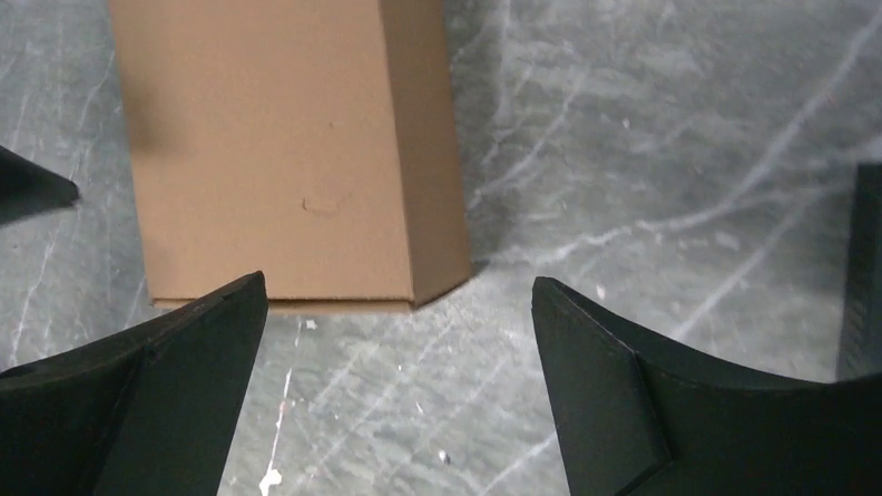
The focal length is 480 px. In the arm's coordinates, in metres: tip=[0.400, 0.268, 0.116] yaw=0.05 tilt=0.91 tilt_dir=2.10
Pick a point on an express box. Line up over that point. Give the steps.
Express box: pixel (283, 128)
Where the gripper would land: (514, 247)
Offset right in the picture ≈ -0.086 m
Offset up in the picture ≈ 0.056 m
Picture right, in the arm's axes = (cos(yaw), sin(yaw)) = (cos(0.05), sin(0.05)) = (0.999, 0.050)
Picture up, in the arm's axes = (-sin(yaw), cos(yaw)) = (-0.050, 0.999)
Move = offset right * picture right + offset up * picture up = -0.086 * (0.999, 0.050) + 0.056 * (-0.050, 0.999) = (-0.089, 0.052) m
Target = tip + move = (0.400, 0.268) + (-0.089, 0.052) = (0.311, 0.320) m
Distance to move = sqrt((-0.089)^2 + 0.052^2) = 0.103 m
Lined up before moving (within 0.02 m)? 0.103 >= 0.02, so no
